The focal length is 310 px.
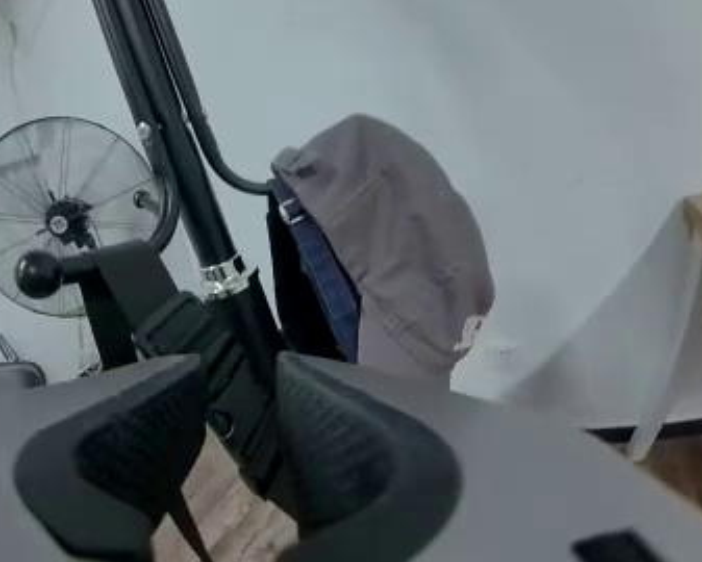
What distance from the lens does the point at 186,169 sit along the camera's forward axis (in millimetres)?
185

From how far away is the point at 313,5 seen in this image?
52.5 centimetres

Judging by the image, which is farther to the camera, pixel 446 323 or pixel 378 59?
pixel 378 59

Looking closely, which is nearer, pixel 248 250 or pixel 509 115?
pixel 509 115

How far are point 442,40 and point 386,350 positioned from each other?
0.584m

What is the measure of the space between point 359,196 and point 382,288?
0.065m

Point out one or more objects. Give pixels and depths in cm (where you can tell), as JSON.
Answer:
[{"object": "black strap", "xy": [234, 384]}, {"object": "grey jacket", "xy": [390, 236], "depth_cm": 21.8}]

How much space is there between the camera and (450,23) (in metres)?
0.492

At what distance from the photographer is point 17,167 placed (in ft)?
2.206

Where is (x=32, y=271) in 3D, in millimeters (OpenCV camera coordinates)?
(-127, 4, 88)

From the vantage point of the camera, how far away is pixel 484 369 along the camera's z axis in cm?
91.1

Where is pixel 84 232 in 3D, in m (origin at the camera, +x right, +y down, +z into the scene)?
(-1.006, -0.144, 0.921)

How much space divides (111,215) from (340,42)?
3.319 feet

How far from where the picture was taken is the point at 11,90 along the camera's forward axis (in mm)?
894

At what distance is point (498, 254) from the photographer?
28.41 inches

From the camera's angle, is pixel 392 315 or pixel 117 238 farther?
pixel 117 238

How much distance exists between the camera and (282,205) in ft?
0.703

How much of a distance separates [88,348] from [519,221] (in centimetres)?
229.0
